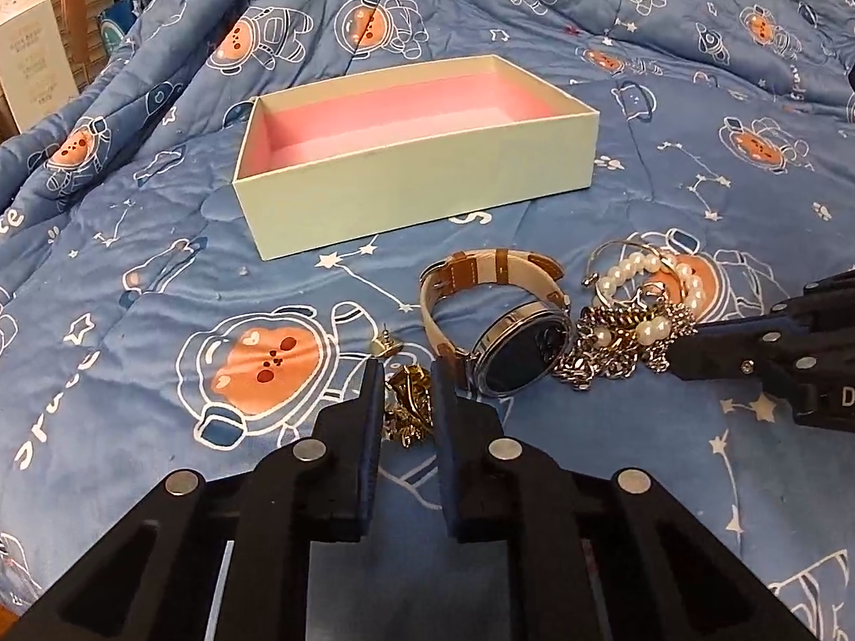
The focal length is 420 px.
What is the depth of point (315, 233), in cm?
21.3
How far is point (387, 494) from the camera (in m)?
0.114
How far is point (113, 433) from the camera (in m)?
0.129
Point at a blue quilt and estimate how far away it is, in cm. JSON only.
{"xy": [62, 314], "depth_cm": 18.5}
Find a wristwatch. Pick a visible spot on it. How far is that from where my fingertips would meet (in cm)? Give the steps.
Where the fingertips would meet: pixel (409, 370), depth: about 13.1 cm
Wristwatch: pixel (522, 345), depth: about 13.5 cm
Forward = object depth - fingertip depth = 13.5 - 13.1 = 0.4 cm
Right of the fingertips: about 3.8 cm
Down from the fingertips: about -0.7 cm
Distance = sqrt(forward^2 + right^2 + down^2) = sqrt(0.4^2 + 3.8^2 + (-0.7)^2) = 3.9 cm
